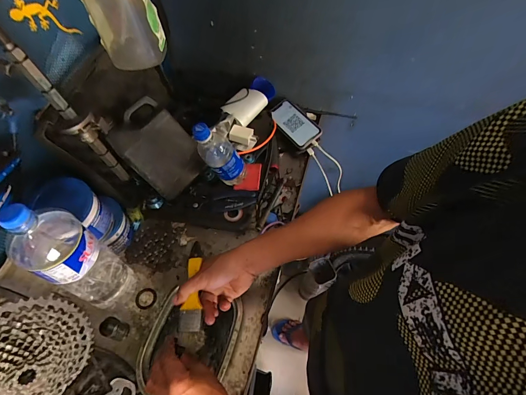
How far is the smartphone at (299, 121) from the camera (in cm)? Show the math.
Opposite edges: (276, 105), (312, 141)
Actual size parallel to the image plane ≈ 13.7 cm
Size in pixels = √((312 − 276)² + (141 − 105)²) = 51 px
Focal length ≈ 300 px
Distance from the camera = focal length × actual size ÷ size in pixels = 300 × 13.7 ÷ 51 = 80.6 cm
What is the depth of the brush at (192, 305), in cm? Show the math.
Opposite edges: (190, 258), (190, 351)
Actual size parallel to the image plane ≈ 15.1 cm
Size in pixels = 351 − 258 = 93 px
Distance from the camera = focal length × actual size ÷ size in pixels = 300 × 15.1 ÷ 93 = 48.7 cm
